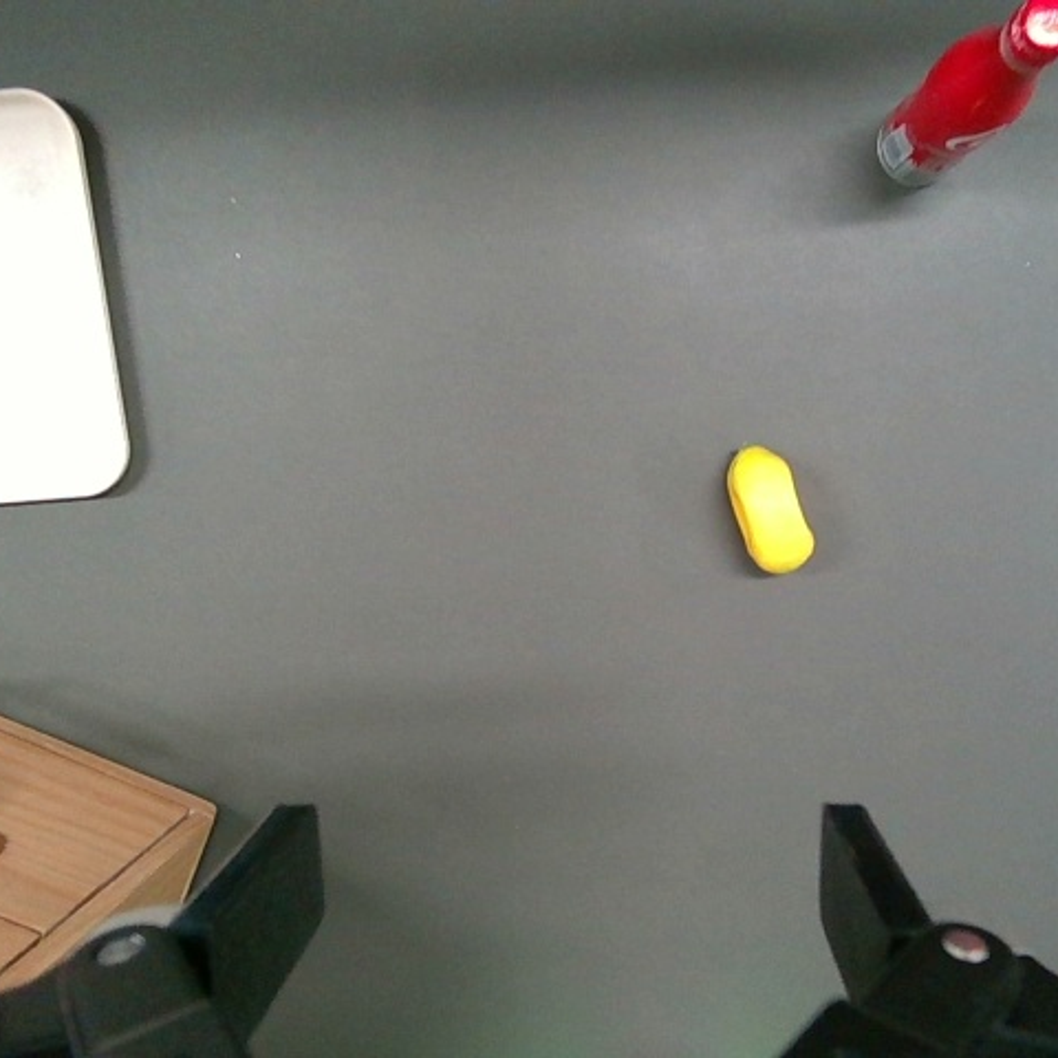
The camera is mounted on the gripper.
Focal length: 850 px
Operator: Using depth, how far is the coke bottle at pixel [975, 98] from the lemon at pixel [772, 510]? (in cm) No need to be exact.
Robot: It's about 25 centimeters.
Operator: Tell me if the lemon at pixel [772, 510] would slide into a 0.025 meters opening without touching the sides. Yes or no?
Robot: No.
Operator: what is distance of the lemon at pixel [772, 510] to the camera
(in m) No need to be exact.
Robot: The lemon at pixel [772, 510] sits about 0.54 meters away.
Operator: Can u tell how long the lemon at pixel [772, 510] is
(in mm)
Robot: 85 millimeters, roughly.
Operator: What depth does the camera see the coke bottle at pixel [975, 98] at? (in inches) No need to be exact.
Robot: I'd estimate 17 inches.
